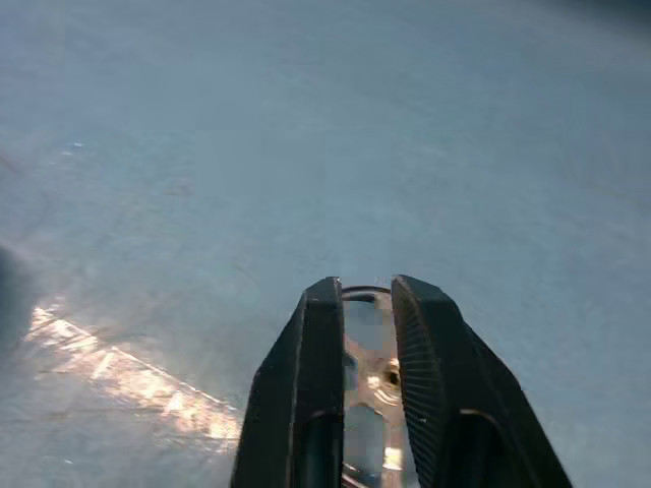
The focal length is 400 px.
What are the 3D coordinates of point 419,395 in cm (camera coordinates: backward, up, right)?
(-7.5, -2.9, 1.9)

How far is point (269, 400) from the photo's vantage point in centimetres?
6.5

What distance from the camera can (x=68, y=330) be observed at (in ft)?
0.581

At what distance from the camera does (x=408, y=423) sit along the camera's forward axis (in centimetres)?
8.2

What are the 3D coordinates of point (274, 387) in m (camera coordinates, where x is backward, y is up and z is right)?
(-0.066, -0.024, -0.008)

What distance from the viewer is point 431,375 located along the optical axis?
0.069m

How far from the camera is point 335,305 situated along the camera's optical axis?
0.079 m

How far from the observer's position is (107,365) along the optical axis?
0.555ft

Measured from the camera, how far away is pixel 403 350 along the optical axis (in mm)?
89

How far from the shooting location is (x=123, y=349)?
0.571ft

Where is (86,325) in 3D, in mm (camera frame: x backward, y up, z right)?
(-179, -37, -105)

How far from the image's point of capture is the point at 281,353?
7.2 centimetres
